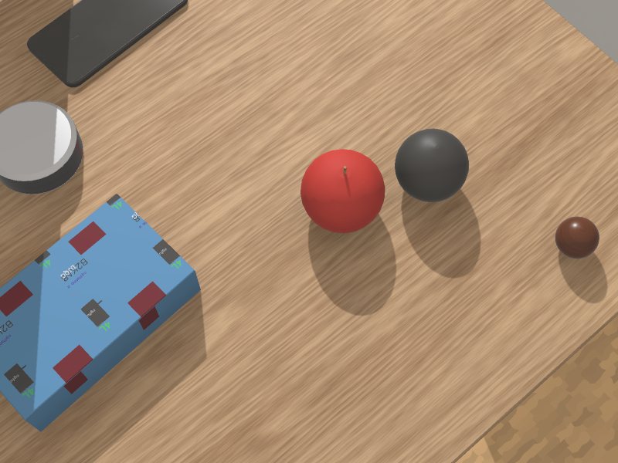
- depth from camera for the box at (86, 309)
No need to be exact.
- 707 mm or so.
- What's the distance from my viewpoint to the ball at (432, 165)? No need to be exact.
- Close to 750 mm.
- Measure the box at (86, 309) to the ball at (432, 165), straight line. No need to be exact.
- About 317 mm.
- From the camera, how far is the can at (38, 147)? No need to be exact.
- I'd say 784 mm.
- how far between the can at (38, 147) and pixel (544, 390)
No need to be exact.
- Just about 1056 mm.
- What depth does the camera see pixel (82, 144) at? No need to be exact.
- About 817 mm from the camera.
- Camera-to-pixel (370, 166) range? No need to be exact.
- Close to 750 mm.
